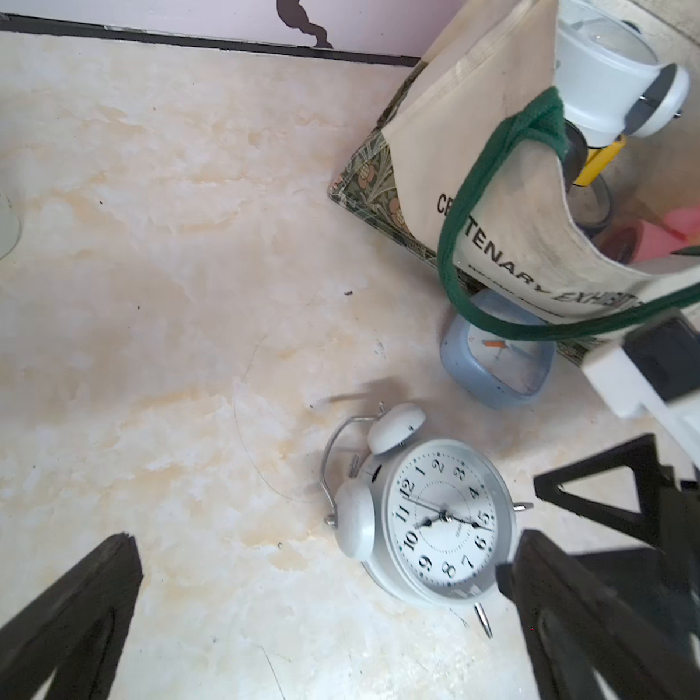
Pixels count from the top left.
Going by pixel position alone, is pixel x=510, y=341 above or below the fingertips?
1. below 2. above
2
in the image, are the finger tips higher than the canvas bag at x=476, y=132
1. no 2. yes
1
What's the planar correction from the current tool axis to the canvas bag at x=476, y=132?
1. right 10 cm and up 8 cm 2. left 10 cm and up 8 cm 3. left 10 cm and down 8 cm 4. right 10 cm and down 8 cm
1
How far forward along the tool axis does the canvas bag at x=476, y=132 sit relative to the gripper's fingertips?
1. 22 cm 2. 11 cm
1
